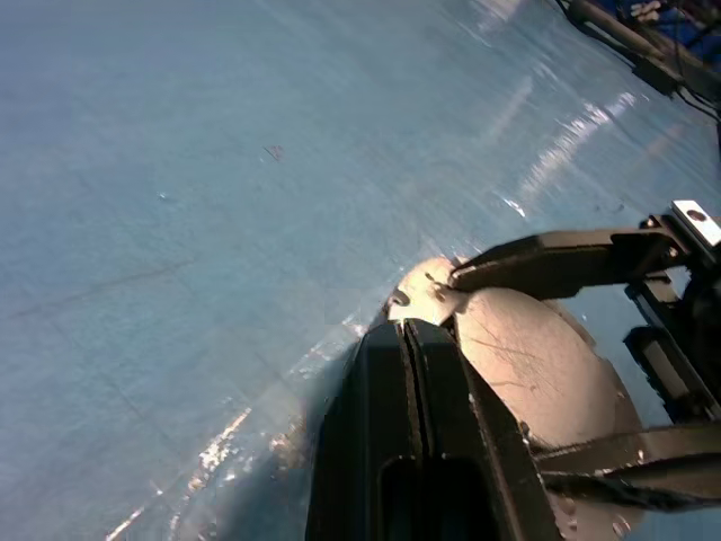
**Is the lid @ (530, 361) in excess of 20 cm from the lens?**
No

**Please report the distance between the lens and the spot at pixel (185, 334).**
About 11.1 cm

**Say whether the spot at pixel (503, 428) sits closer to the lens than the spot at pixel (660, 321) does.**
Yes

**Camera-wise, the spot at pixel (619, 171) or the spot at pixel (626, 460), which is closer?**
The spot at pixel (626, 460)

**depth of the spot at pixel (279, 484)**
About 9.7 cm

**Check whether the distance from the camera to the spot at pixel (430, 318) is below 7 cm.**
No

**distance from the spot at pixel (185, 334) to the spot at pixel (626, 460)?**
About 10.5 cm

